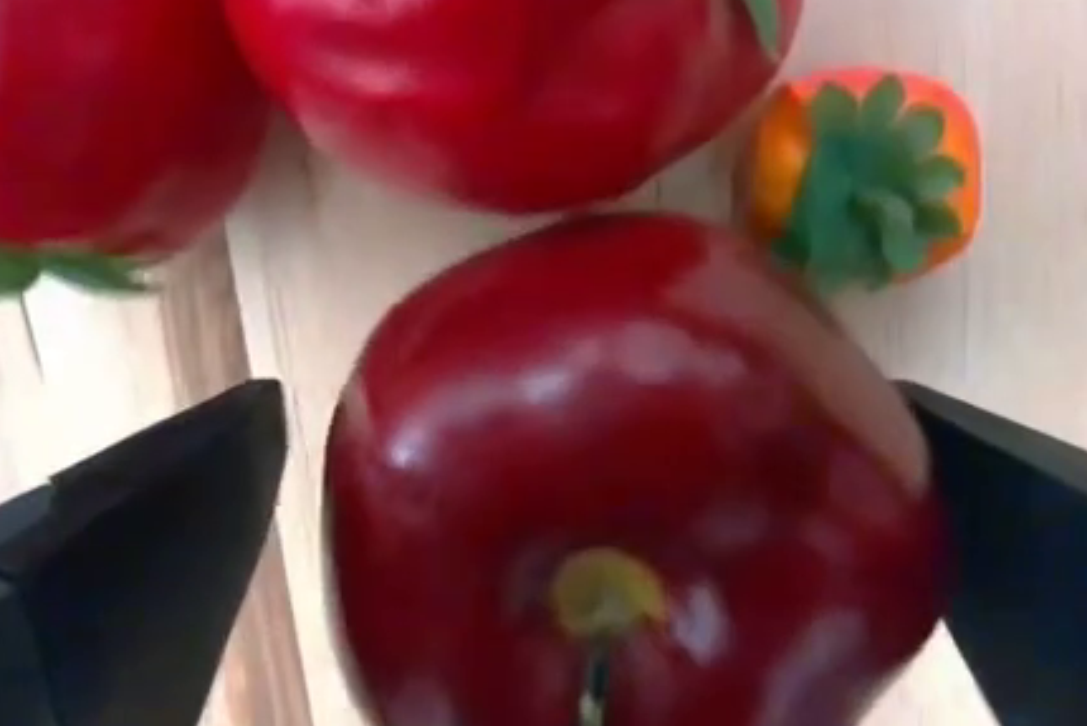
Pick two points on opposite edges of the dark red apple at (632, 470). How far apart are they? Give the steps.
Actual size ~ 6.1 cm
Edges: (327, 470), (929, 470)
Size in the image = 929 - 327 = 602 px
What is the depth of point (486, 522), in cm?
7.4
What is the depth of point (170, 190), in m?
0.108
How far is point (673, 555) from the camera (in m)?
0.075
